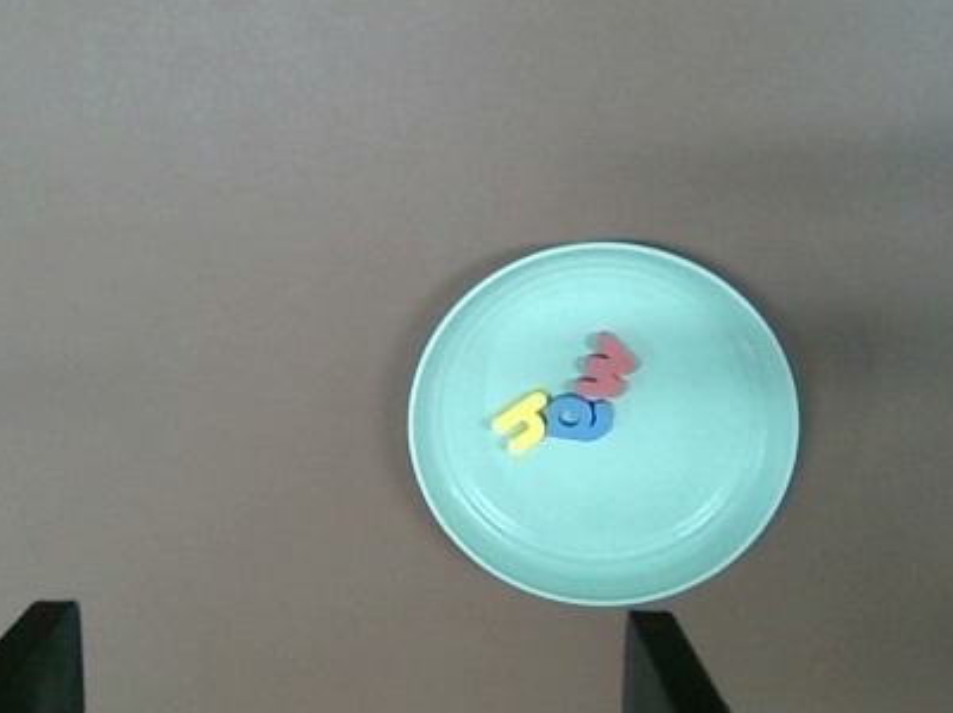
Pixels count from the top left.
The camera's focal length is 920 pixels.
1. How far ahead of the fingertips is the blue plate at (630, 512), measured along the gripper's pointing direction? Answer in millimeters.
The gripper's remaining advance to be level with the blue plate is 335mm.
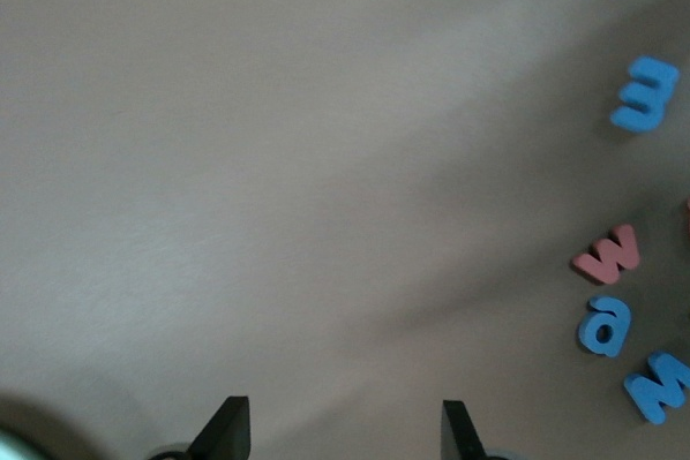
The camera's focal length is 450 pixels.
2. How far ahead of the fingertips is the blue letter at (670, 371), measured along the gripper's pointing direction? Answer in millimeters.
The gripper's remaining advance to be level with the blue letter at (670, 371) is 94mm.
